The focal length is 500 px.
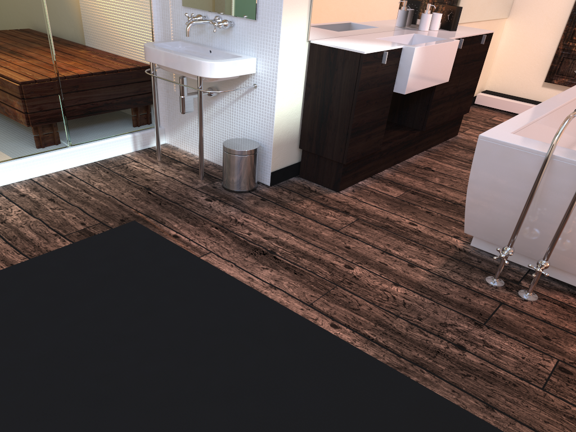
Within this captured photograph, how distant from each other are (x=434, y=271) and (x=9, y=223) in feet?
7.03

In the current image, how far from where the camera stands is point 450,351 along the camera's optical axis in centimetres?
195

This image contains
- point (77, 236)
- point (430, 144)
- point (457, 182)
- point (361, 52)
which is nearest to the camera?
point (77, 236)

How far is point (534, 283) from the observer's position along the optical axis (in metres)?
2.25

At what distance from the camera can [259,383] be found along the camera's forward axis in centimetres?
70

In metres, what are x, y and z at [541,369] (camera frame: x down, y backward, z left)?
(0.51, -1.90, -0.97)

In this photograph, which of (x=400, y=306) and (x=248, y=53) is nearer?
(x=400, y=306)

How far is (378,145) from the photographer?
10.6 feet

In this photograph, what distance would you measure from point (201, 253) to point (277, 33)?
49.2 inches

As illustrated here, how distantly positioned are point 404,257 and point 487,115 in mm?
3180

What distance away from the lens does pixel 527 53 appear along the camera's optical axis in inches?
198

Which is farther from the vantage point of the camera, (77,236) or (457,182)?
(457,182)

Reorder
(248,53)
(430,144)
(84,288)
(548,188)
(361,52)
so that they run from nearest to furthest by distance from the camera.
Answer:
(84,288), (548,188), (361,52), (248,53), (430,144)

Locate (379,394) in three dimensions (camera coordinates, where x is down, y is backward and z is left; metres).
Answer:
(0.22, -0.70, -0.13)

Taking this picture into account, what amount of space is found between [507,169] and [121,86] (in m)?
2.39

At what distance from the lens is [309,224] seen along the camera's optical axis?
2749mm

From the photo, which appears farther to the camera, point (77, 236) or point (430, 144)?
point (430, 144)

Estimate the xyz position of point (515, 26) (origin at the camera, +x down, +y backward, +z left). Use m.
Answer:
(-2.11, -5.02, -2.29)

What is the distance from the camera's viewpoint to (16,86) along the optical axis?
2.74 m

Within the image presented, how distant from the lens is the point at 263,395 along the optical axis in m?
0.68

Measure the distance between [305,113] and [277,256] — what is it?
106 centimetres

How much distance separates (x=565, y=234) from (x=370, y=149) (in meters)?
1.32

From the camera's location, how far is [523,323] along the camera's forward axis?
2131 mm
